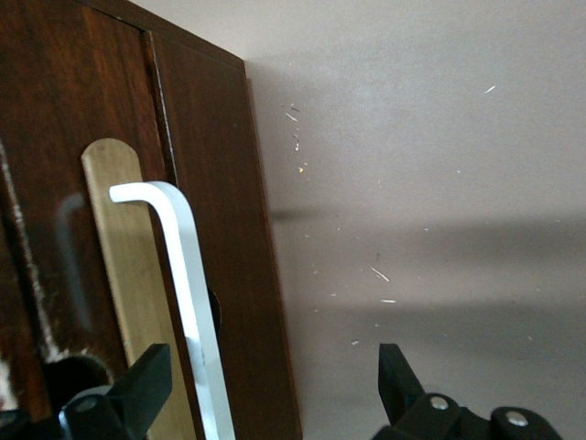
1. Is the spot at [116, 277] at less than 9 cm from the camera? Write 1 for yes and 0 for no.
0
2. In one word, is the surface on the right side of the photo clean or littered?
Littered
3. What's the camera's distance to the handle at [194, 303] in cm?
15.2
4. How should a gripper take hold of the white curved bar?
Close the jaws around its straight length
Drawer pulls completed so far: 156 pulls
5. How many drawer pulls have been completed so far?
So far, 156 pulls have been completed.
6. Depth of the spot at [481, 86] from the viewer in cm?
23.0
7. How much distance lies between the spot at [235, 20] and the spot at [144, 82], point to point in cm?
14.4
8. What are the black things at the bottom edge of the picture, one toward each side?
The gripper's fingers
